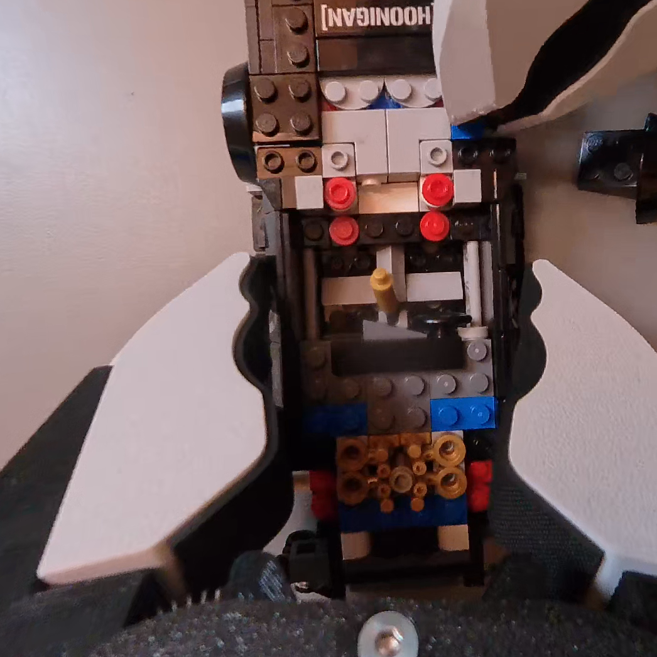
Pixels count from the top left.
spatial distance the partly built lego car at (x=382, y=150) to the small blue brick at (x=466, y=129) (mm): 21
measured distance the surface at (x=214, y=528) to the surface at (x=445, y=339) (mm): 74
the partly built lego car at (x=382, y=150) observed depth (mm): 121
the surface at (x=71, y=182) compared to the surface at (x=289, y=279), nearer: surface at (x=289, y=279)
